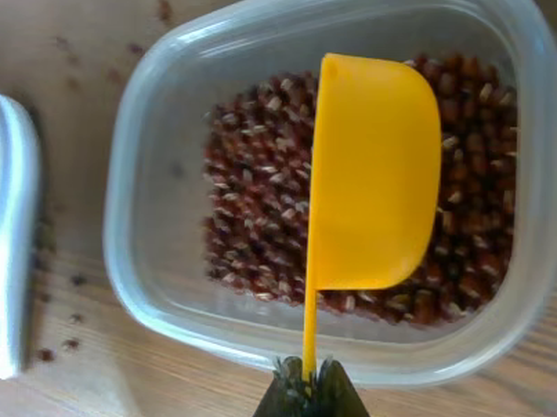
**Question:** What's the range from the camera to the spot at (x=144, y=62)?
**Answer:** Estimated at 18.4 cm.

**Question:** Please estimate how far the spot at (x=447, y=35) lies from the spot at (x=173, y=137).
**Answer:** Straight line: 11.9 cm.

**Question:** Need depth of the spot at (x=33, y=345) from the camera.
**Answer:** The camera is 35.2 cm from the spot at (x=33, y=345).

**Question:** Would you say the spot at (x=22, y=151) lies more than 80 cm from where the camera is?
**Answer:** No.

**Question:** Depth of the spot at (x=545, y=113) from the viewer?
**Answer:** Somewhere near 9.8 cm.

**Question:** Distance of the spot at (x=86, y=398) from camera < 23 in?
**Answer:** Yes.

